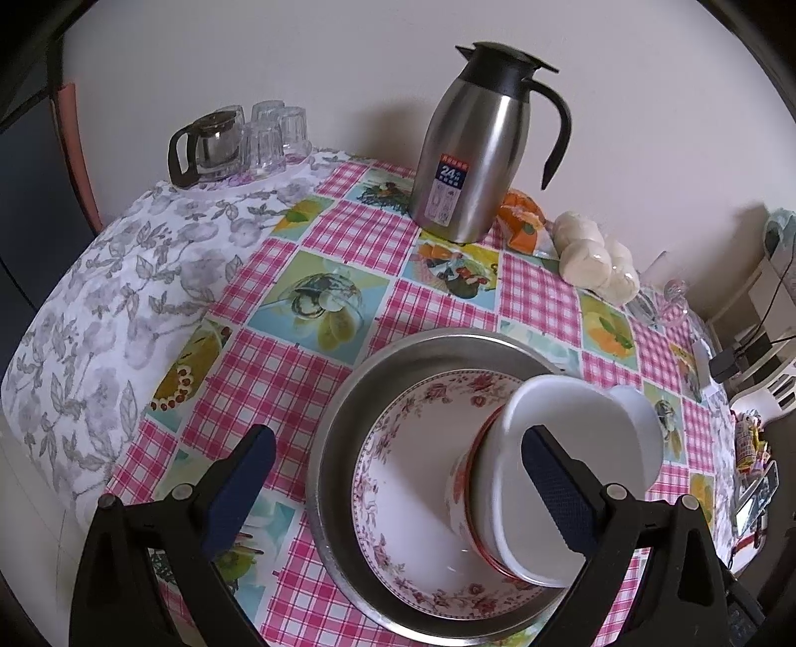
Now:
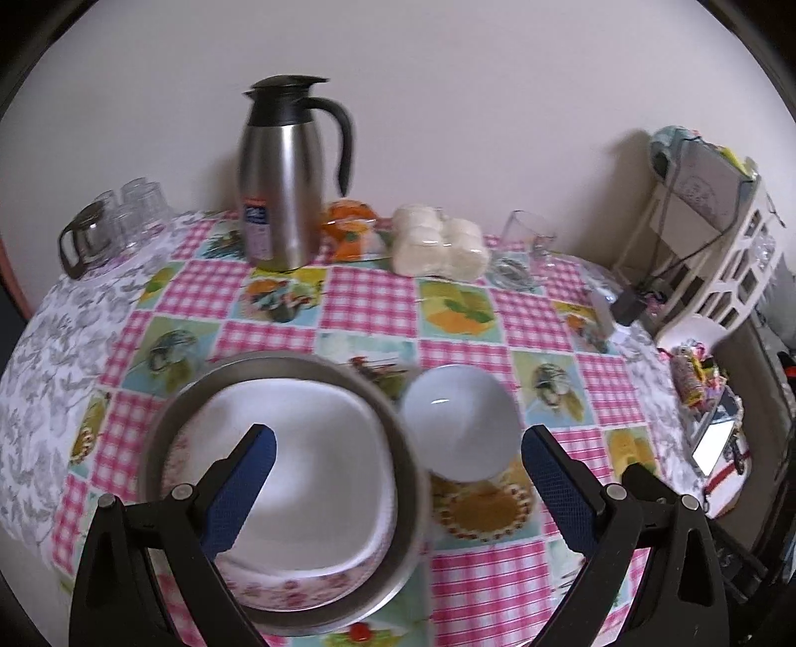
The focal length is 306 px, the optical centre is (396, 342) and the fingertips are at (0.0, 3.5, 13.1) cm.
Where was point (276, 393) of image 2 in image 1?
[566, 393]
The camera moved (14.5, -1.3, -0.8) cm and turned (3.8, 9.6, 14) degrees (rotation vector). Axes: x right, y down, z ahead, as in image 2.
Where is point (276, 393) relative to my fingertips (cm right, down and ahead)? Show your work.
In image 1: (566, 393)
Lens distortion: too large to triangulate
Estimated depth: about 16.5 cm
Right of the camera: about -6.9 cm
Down from the camera: about 3.0 cm
Offset = (right, down, depth) - fingertips = (-6.9, 3.0, 16.5) - (0.0, 3.5, 13.1) = (-6.9, -0.5, 3.4) cm
Between the fingers? no
